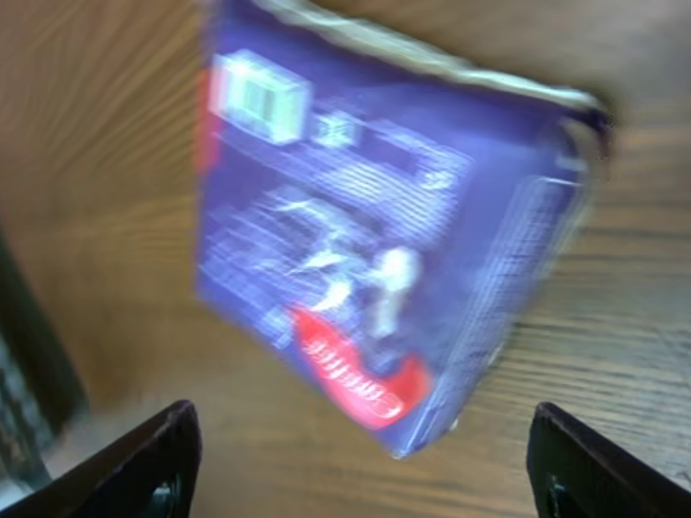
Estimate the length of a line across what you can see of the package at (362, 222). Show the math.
Actual span ≈ 12.8 cm
Opposite edges: (310, 380), (421, 44)
Span in pixels = √((421 - 310)² + (380 - 44)²) = 354 px
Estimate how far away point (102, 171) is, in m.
0.327
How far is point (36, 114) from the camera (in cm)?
35.6
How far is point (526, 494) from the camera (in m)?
0.207
